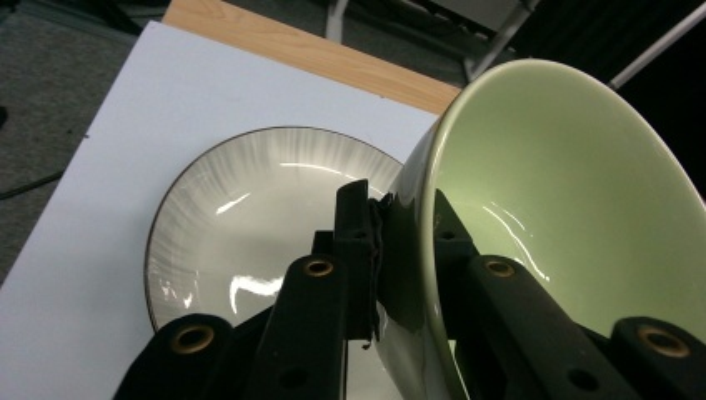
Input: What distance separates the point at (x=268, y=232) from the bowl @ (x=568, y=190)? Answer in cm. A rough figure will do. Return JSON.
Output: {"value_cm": 16}
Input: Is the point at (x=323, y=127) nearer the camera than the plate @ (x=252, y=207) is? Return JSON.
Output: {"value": false}
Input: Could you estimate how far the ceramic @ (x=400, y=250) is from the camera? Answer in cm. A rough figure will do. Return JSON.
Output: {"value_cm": 8}
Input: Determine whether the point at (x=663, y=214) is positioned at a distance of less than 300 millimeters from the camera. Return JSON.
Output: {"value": true}
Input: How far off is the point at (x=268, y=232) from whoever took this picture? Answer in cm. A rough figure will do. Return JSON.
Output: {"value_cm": 21}
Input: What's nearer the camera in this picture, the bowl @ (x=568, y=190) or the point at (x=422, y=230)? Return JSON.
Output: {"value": "point at (x=422, y=230)"}
